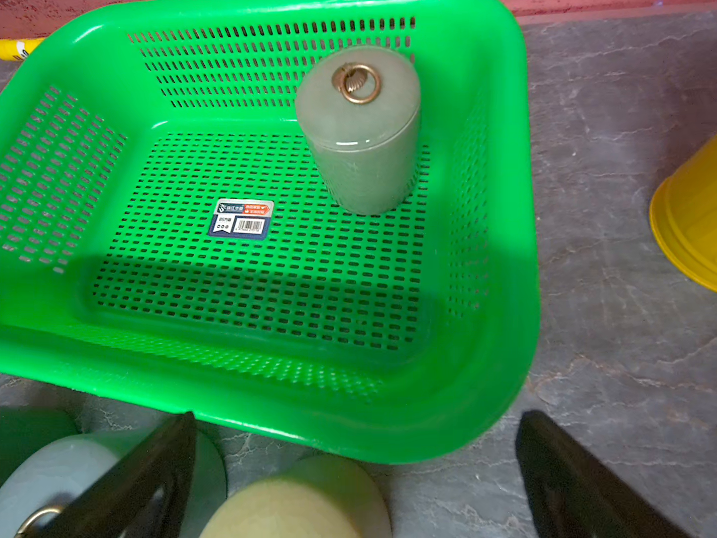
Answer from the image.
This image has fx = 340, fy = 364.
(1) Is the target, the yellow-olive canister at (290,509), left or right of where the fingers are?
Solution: Left.
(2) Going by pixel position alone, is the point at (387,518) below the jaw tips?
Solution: Yes.
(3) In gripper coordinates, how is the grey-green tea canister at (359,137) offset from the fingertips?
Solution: Right by 0.004m; up by 0.049m; forward by 0.139m.
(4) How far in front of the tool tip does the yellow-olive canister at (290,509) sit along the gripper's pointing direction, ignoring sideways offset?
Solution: 0.013m.
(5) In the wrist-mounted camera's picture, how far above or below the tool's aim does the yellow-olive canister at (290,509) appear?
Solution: Down by 0.061m.
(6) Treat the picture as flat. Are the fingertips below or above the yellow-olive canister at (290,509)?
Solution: Above.
